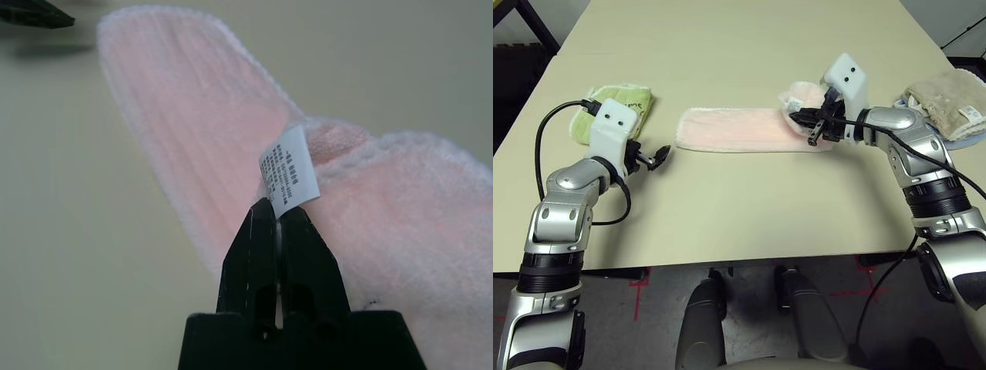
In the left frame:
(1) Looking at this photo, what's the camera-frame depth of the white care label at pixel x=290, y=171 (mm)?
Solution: 118 millimeters
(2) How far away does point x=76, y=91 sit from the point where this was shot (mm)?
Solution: 238 millimeters
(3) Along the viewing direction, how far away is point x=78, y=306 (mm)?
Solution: 160 millimeters
